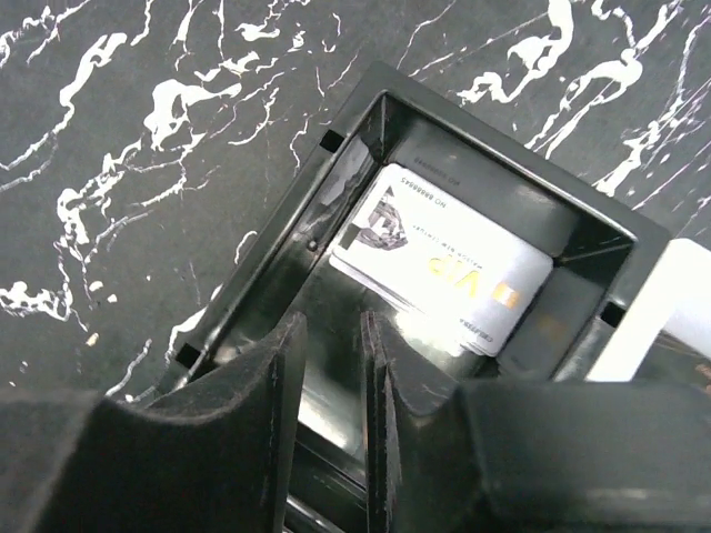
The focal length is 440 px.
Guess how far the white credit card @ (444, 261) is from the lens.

~0.208 meters.

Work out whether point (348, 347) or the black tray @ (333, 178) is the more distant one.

Point (348, 347).

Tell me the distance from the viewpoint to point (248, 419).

~0.065 meters.

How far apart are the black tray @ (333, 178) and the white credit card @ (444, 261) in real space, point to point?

~0.074 meters.

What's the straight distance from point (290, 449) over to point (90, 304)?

~0.178 meters.

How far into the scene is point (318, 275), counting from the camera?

~0.224 meters.

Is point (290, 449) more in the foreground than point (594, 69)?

Yep.

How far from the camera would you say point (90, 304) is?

~0.233 meters.

